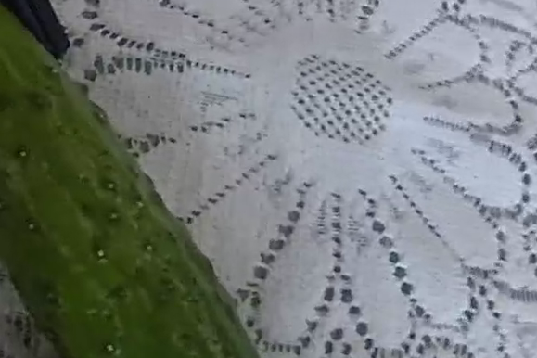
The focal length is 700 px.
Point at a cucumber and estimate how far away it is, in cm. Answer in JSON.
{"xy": [113, 279], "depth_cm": 12.7}
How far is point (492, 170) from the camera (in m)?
0.222
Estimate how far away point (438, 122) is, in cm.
21.9
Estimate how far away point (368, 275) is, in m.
0.198
